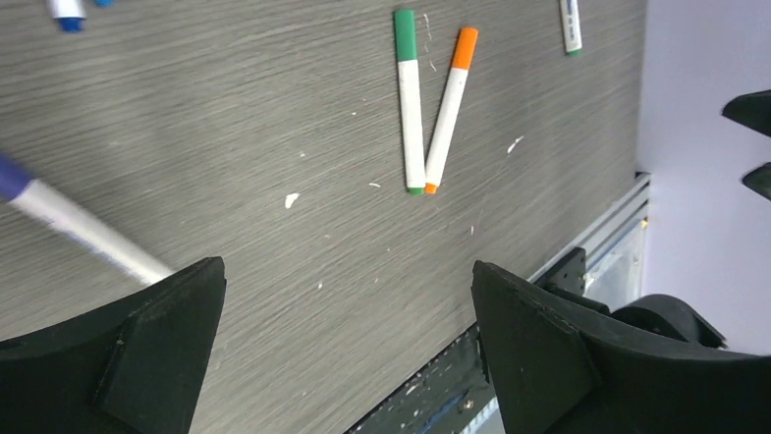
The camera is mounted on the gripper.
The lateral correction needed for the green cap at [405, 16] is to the right.
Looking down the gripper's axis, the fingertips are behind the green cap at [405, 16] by 188 millimeters.
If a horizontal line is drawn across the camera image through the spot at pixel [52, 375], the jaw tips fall above it.
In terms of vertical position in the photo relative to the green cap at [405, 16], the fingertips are further down.
